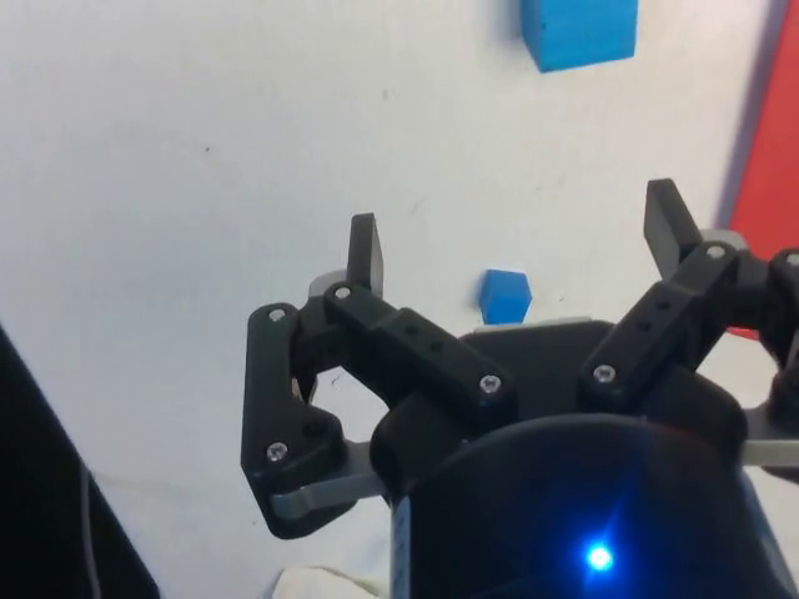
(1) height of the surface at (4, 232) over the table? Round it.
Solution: It's 0.00 metres up.
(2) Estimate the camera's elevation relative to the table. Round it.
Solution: It's 0.43 metres up.
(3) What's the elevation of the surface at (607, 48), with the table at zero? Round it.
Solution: Its height is 0.05 metres.
